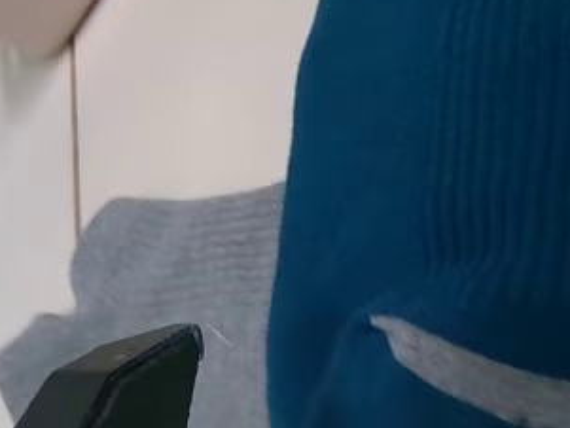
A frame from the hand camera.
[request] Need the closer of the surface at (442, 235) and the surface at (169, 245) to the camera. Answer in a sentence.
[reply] Comparing the surface at (442, 235) and the surface at (169, 245), the smaller distance from the camera belongs to the surface at (442, 235).
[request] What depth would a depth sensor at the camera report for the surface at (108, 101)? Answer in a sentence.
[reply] The camera depth at the surface at (108, 101) is 33.7 cm.
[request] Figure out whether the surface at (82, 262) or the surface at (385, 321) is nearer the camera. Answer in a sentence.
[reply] Of the two, the surface at (385, 321) and the surface at (82, 262), the one nearest the camera is the surface at (385, 321).
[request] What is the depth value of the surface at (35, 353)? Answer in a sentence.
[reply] The camera sees the surface at (35, 353) at a depth of 25.8 cm.
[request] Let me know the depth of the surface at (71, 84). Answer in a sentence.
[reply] The camera depth at the surface at (71, 84) is 37.6 cm.
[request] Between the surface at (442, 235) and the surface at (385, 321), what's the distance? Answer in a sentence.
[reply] distance from the surface at (442, 235) to the surface at (385, 321) is roughly 1.7 cm
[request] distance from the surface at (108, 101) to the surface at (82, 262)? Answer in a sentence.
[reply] The distance from the surface at (108, 101) to the surface at (82, 262) is 9.9 cm.
